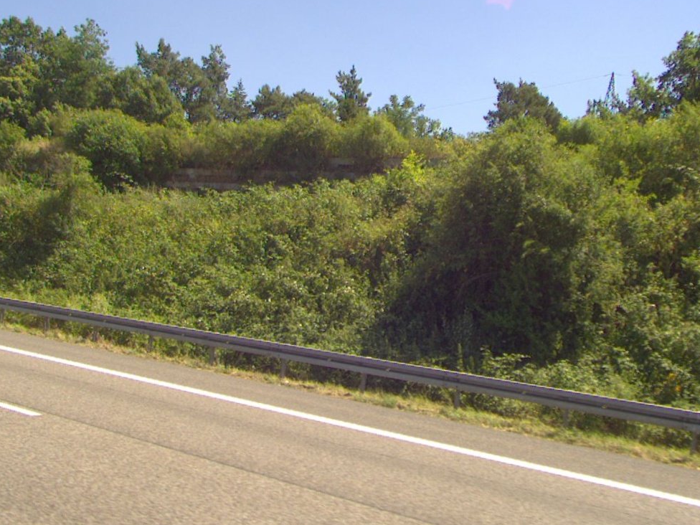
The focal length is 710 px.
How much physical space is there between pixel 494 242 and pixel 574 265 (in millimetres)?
2512

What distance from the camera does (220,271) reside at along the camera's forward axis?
22566 millimetres

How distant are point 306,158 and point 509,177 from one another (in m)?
14.4

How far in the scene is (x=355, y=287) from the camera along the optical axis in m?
18.8

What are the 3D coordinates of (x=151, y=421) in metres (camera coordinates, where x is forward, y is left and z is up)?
(8.16, 2.34, -1.80)

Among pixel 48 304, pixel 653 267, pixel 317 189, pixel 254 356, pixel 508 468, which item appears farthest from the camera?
pixel 317 189

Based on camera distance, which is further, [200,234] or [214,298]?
[200,234]

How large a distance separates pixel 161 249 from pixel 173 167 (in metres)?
8.54

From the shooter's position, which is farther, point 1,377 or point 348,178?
point 348,178

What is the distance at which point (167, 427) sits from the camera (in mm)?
7923

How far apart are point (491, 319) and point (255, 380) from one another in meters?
5.79

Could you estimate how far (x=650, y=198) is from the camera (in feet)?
58.3

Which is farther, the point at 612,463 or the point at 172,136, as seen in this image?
the point at 172,136

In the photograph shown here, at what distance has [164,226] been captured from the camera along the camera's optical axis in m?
25.3

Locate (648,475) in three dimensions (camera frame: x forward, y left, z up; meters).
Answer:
(9.25, -3.90, -2.68)

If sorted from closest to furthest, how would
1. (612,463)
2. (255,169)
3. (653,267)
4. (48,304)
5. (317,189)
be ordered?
(612,463) < (653,267) < (48,304) < (317,189) < (255,169)

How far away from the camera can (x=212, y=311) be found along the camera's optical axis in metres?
19.7

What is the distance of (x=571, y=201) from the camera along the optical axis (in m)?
16.7

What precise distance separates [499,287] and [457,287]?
132cm

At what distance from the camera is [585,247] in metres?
16.9

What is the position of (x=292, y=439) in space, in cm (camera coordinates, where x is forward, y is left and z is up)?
(828, 68, -202)

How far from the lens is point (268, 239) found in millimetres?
23808

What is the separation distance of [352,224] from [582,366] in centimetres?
809
